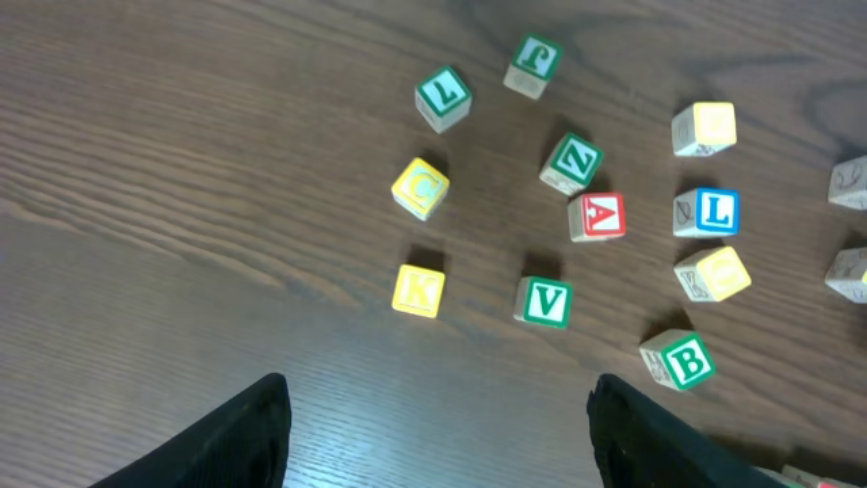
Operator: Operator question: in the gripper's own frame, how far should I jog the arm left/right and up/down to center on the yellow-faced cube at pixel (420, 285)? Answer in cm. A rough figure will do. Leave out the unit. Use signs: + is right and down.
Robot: [-1, 8]
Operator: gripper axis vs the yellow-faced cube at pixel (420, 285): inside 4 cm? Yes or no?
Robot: No.
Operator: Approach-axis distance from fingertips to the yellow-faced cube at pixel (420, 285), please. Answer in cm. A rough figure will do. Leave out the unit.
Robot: 18
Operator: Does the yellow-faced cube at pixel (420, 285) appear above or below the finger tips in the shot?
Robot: Above.
